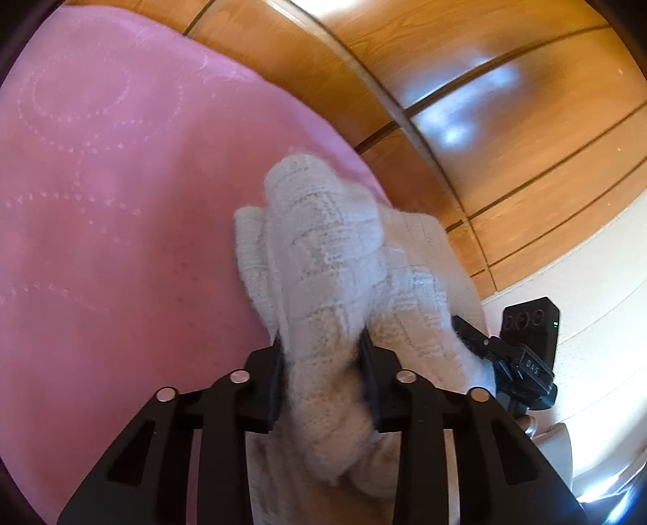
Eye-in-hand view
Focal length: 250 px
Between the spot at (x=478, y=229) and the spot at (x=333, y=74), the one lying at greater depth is the spot at (x=478, y=229).
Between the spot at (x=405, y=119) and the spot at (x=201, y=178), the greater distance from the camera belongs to the spot at (x=405, y=119).
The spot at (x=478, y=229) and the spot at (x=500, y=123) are 13.7 inches apart.
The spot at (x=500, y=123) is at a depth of 14.6 inches.
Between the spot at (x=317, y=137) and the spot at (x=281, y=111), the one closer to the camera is the spot at (x=281, y=111).
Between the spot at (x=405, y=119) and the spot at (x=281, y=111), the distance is 9.8 inches.
